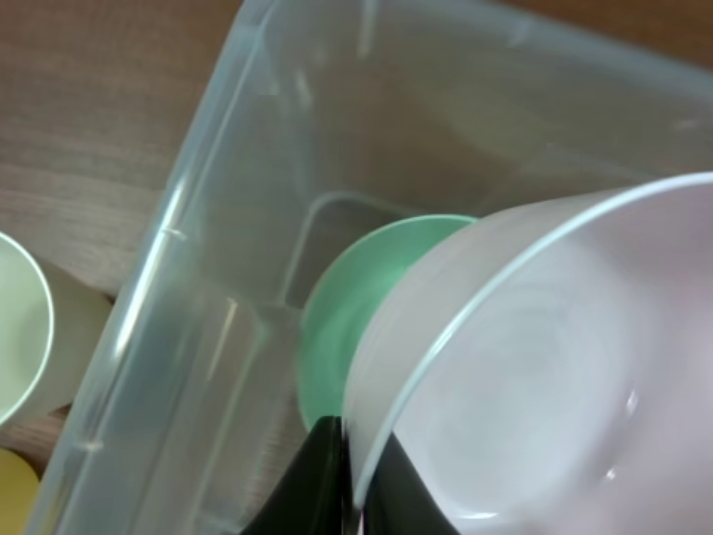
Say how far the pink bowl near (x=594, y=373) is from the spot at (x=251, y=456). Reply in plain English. Taking depth into account, the pink bowl near (x=594, y=373) and the spot at (x=251, y=456) are 16.2 centimeters apart.
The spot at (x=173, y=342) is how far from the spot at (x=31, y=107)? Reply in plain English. The distance from the spot at (x=31, y=107) to the spot at (x=173, y=342) is 21.7 centimeters.
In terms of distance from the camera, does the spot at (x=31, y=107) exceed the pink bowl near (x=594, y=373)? yes
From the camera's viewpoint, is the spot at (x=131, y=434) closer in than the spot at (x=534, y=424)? yes
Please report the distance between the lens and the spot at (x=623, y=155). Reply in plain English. The spot at (x=623, y=155) lies at roughly 15.8 centimeters from the camera.
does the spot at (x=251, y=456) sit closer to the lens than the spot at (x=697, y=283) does no
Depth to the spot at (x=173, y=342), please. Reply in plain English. The estimated depth of the spot at (x=173, y=342) from the camera is 12.7 centimeters.
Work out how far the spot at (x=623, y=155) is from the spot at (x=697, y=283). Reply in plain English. distance from the spot at (x=623, y=155) to the spot at (x=697, y=283) is roughly 5.3 centimeters
